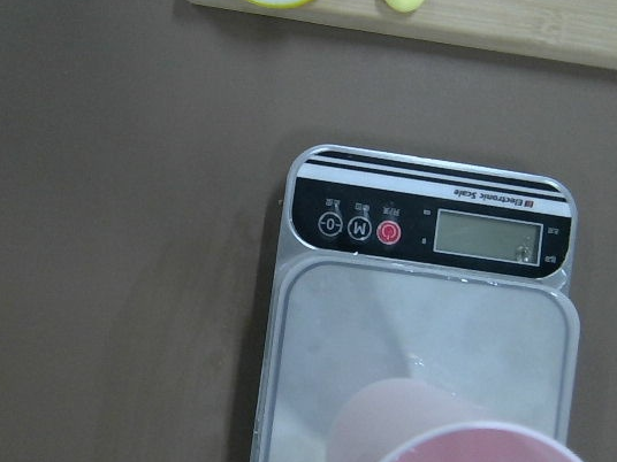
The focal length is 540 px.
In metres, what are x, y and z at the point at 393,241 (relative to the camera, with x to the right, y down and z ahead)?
(0.041, 0.005, 0.262)

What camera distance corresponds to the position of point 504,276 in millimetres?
263

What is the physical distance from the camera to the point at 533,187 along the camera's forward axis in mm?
272

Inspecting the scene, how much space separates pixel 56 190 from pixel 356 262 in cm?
15.4

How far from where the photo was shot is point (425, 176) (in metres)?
0.266

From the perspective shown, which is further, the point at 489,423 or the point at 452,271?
the point at 452,271

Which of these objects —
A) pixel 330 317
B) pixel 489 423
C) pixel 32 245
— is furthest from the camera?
pixel 32 245

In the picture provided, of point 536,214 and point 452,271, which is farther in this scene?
point 536,214

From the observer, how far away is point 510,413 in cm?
24.9

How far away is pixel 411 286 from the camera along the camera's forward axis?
0.247m

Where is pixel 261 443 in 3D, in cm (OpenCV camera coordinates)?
(-2.1, 9.6, 23.8)

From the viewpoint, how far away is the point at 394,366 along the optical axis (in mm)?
244

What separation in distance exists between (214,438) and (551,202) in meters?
0.209

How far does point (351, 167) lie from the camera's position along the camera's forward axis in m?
0.262

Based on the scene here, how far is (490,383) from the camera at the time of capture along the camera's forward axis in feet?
0.816

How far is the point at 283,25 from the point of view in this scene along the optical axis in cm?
28.2

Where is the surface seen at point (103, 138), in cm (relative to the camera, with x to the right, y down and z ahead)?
(-10.4, -4.7, 27.1)

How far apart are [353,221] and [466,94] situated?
0.097m

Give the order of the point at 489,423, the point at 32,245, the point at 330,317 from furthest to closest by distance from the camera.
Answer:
the point at 32,245 → the point at 330,317 → the point at 489,423

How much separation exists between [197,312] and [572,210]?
0.647 ft

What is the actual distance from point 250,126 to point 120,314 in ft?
0.383

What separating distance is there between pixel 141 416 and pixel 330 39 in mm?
218
